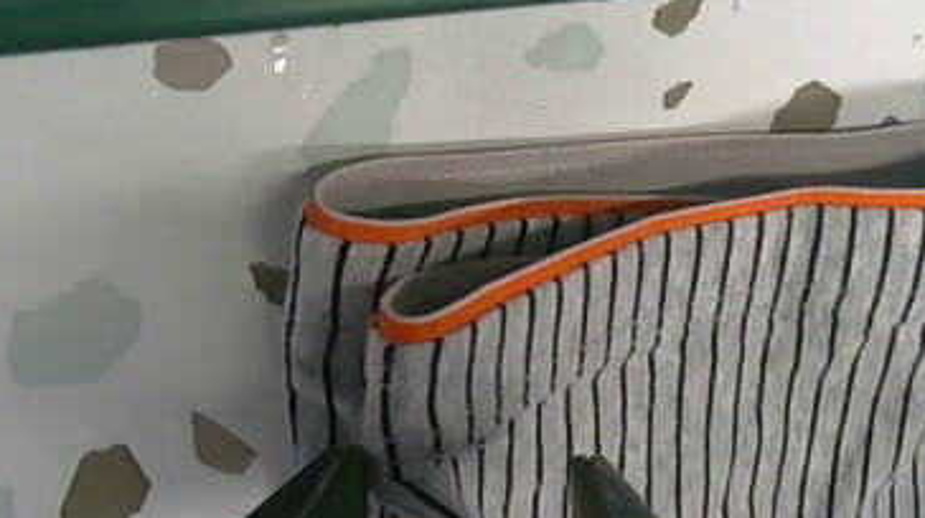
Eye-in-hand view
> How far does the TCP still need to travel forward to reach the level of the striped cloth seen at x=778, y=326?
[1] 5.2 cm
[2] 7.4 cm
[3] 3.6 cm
[3] 3.6 cm
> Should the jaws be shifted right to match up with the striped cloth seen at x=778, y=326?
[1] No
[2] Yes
[2] Yes
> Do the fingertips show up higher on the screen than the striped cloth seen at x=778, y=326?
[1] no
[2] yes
[1] no
